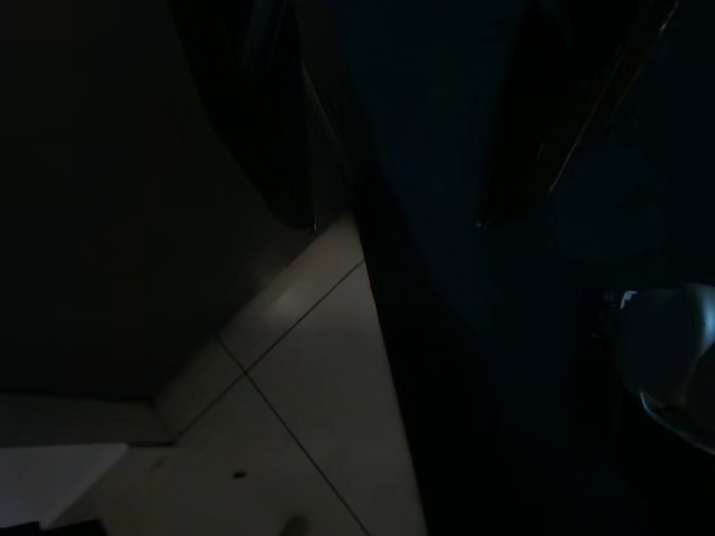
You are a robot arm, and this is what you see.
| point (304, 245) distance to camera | 740 millimetres |
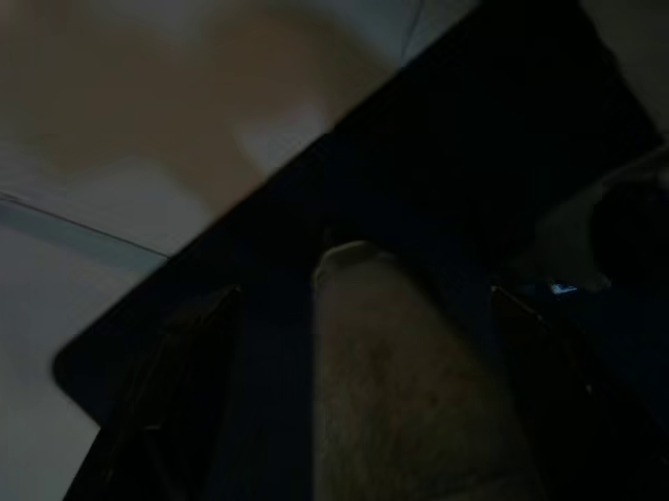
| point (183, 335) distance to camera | 77 millimetres |
